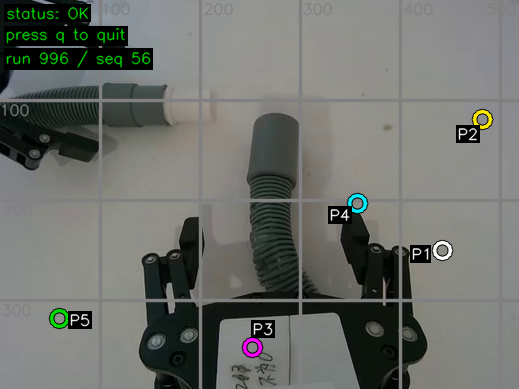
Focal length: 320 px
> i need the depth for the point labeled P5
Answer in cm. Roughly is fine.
16 centimeters
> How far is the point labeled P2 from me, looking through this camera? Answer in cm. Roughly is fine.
18 centimeters
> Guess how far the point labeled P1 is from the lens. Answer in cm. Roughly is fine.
15 centimeters
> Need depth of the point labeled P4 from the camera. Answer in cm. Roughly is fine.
16 centimeters
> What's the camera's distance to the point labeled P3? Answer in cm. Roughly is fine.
10 centimeters
